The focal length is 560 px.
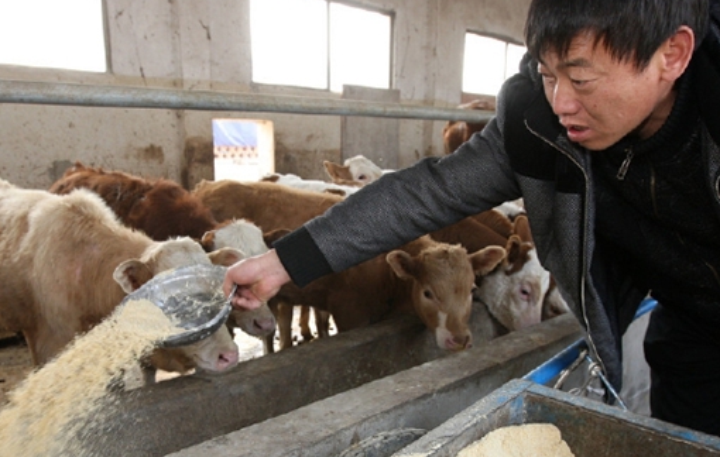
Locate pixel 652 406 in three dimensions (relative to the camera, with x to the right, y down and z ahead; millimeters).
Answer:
(1127, 694, 2233)

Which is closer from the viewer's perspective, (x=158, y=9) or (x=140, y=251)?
(x=140, y=251)

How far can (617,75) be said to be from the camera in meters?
1.27

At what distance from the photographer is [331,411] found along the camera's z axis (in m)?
1.79

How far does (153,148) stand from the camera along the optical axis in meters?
8.50

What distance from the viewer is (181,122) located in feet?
28.4

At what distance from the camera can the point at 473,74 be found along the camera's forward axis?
15.0m

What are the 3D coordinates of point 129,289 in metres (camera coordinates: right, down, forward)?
(-1.08, 0.29, 2.56)

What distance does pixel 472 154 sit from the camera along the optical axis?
1.81 m

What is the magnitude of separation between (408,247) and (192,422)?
2.18 meters

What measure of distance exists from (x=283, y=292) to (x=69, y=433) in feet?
7.78

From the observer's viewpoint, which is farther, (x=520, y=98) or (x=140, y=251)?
(x=140, y=251)

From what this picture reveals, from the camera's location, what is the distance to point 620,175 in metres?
1.54

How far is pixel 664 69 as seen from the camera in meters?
1.31

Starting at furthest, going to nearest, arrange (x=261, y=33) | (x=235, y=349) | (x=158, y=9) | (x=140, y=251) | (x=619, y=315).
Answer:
(x=261, y=33) > (x=158, y=9) > (x=140, y=251) > (x=235, y=349) > (x=619, y=315)

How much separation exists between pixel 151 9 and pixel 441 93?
7.11 m

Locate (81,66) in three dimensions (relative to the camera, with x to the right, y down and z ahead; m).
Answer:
(-3.86, -2.23, 7.66)

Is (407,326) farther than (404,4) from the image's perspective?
No

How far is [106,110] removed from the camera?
799 cm

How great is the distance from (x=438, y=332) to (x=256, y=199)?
212 centimetres

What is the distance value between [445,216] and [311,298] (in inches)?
93.1

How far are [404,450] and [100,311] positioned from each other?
240cm

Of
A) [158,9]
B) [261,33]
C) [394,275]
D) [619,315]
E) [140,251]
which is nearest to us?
[619,315]
